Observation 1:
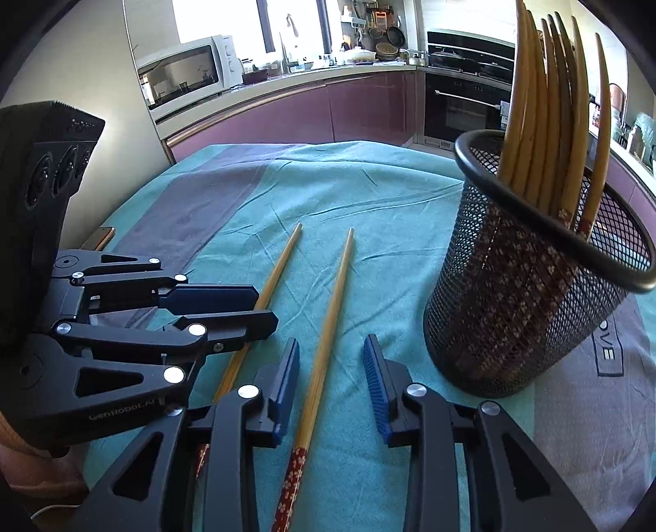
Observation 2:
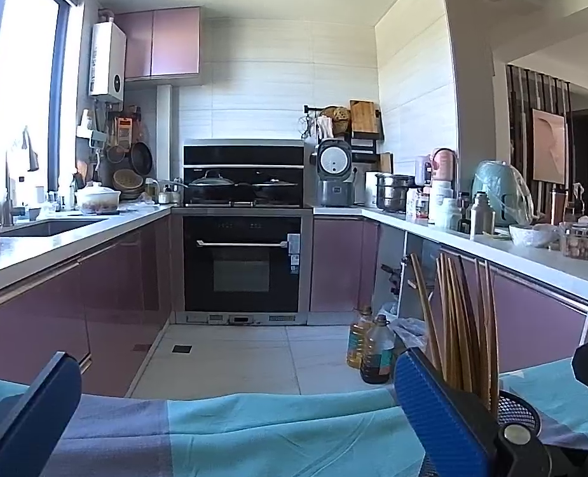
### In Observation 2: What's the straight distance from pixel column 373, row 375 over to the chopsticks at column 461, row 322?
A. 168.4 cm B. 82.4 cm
A

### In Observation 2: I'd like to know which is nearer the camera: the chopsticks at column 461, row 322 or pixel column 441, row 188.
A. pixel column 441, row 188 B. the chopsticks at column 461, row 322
B

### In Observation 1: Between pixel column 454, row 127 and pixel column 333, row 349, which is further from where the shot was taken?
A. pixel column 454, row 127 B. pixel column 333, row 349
A

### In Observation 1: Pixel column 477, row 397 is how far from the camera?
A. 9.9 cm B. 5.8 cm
A

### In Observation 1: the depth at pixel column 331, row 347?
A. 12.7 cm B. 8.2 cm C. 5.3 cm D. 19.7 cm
A

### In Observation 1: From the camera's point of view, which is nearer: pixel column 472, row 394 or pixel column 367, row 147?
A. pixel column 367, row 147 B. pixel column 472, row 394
B

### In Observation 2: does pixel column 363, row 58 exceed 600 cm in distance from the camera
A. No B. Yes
A

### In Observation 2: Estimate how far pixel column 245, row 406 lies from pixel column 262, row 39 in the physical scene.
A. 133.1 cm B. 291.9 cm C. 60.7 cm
B

